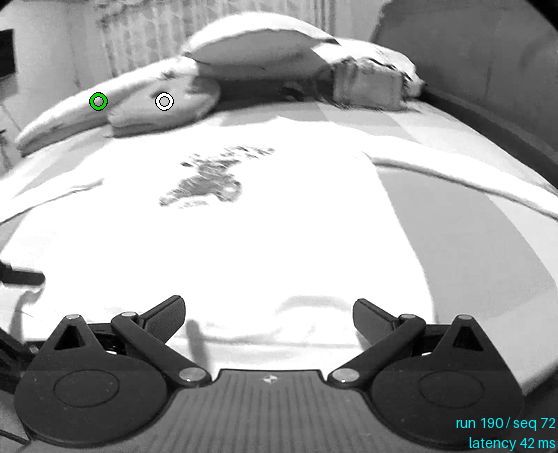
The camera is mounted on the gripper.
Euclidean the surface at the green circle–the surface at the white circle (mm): 463
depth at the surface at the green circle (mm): 743
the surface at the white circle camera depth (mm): 575
